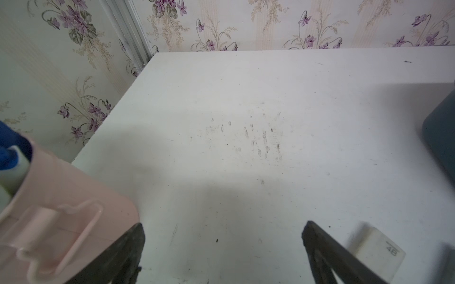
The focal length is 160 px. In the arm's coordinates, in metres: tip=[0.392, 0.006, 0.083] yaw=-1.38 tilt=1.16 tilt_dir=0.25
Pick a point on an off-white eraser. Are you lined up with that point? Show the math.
Off-white eraser: pixel (378, 252)
Spot straight below the gripper: (235, 249)
Error right in the image ≈ 0.126 m
Error up in the image ≈ -0.004 m
Image right, in the arm's axes = (cos(yaw), sin(yaw)) = (cos(-1.38), sin(-1.38)) = (0.190, -0.982)
Image up, in the arm's axes = (-sin(yaw), cos(yaw)) = (0.982, 0.190)
Move = error right × image right + error up × image up = 0.126 × (0.190, -0.982) + (-0.004) × (0.982, 0.190) = (0.020, -0.124) m
New position = tip + move = (0.392, 0.006) + (0.020, -0.124) = (0.412, -0.118) m
Distance to move = √(0.020² + (-0.124)²) = 0.126 m
Lined up (within 0.02 m)? 0.126 ≥ 0.02, so no
